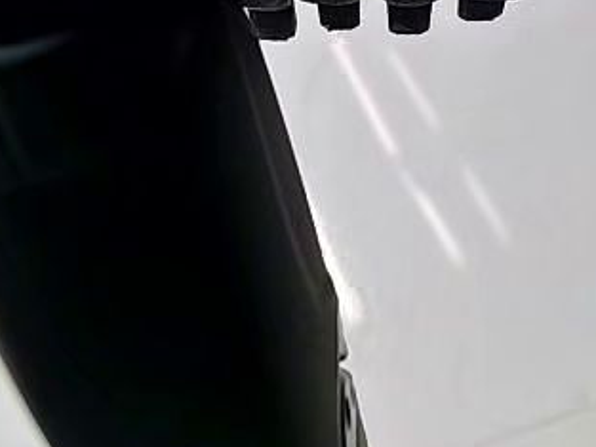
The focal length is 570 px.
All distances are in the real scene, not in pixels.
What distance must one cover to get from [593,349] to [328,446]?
0.588m

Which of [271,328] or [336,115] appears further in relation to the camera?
[336,115]

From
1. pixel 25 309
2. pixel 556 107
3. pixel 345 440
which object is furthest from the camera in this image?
pixel 556 107

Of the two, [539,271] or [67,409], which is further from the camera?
[539,271]

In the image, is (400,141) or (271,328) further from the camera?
(400,141)

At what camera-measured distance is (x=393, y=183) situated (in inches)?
26.84

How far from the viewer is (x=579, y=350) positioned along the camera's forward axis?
0.578 meters

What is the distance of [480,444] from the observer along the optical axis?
0.653m

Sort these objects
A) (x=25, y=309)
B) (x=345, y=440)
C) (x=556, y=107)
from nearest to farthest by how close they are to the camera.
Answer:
(x=25, y=309), (x=345, y=440), (x=556, y=107)

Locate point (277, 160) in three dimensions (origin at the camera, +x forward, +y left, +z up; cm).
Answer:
(6.4, 0.2, 0.7)

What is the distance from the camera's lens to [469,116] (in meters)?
0.617

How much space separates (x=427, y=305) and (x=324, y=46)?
1.126 feet

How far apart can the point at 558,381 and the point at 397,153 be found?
29.7 centimetres

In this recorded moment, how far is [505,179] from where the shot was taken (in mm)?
601

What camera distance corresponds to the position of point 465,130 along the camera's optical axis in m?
0.620

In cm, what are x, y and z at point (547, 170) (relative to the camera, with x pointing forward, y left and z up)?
(57.4, -25.8, 5.3)

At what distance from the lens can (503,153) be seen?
1.966 feet

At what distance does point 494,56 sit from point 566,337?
0.303 metres

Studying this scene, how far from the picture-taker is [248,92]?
2.20 inches

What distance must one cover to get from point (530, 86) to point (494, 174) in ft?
0.333

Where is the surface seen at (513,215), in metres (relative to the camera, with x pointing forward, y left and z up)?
(0.600, -0.230, 0.007)

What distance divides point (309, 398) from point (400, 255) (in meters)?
0.632

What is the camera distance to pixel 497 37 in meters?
0.586
